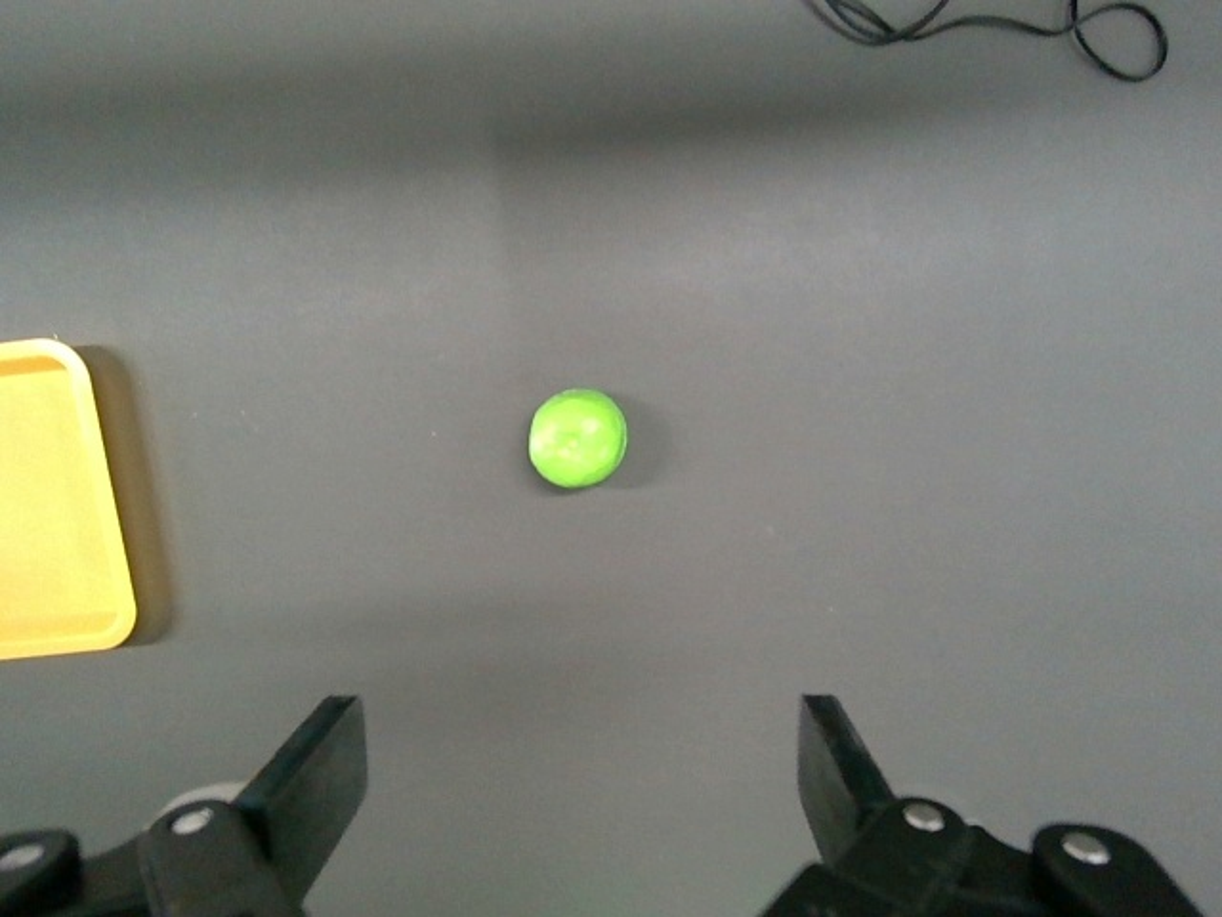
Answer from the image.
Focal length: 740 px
width (the apple at <577, 436>): 7.6 cm.
the apple at <577, 436> distance to camera: 54.5 cm.
the tray at <48, 497> camera distance: 64.7 cm.
estimated 3D distance, the apple at <577, 436> to the tray at <48, 497>: 48.7 cm.
